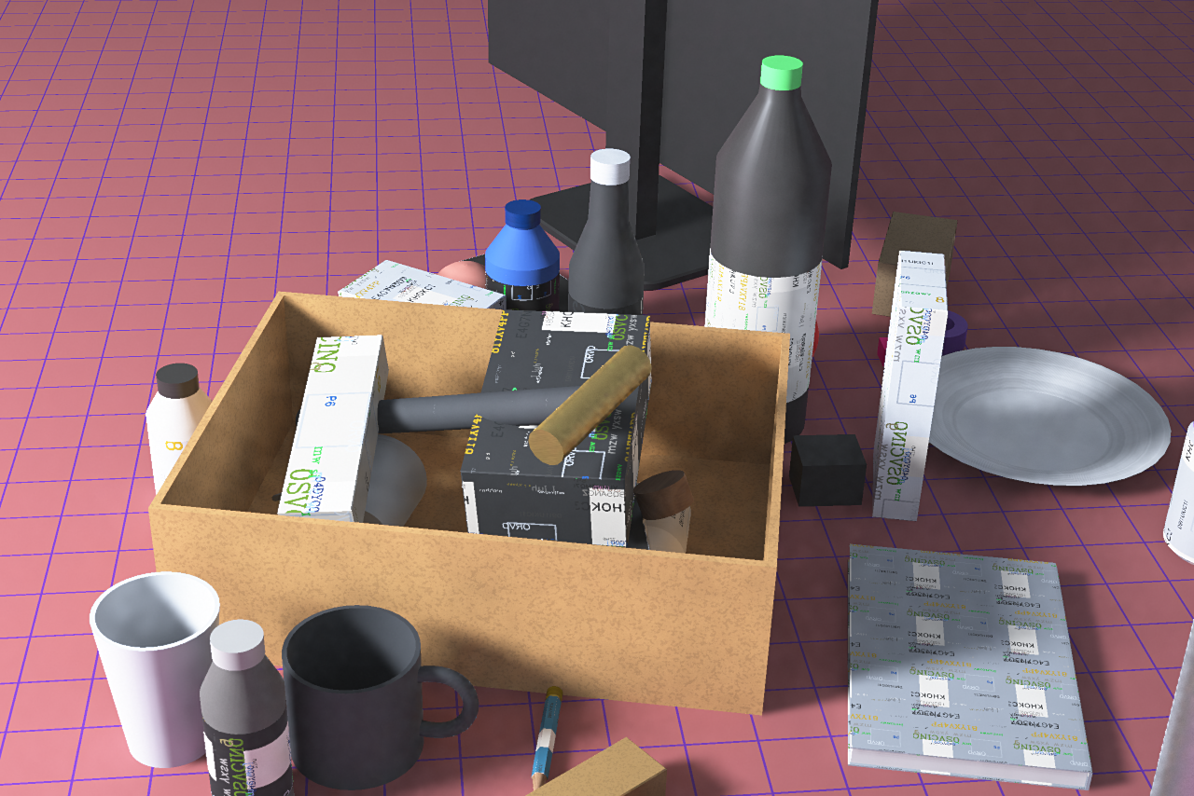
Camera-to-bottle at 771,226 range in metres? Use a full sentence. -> The estimated depth of the bottle at 771,226 from the camera is 1.31 meters.
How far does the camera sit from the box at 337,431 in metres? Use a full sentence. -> In this image, the depth of the box at 337,431 is roughly 1.21 meters.
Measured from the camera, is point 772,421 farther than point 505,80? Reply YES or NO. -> NO
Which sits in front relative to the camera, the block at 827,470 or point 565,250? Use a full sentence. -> In the depth comparison of the block at 827,470 and point 565,250, the closer one is the block at 827,470.
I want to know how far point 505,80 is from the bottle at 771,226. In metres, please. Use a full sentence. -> The distance of point 505,80 from the bottle at 771,226 is about 0.86 meters.
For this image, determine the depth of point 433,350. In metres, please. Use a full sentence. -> Seen from the camera, point 433,350 lies at a depth of 1.37 meters.
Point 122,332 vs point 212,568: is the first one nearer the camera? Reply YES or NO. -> NO
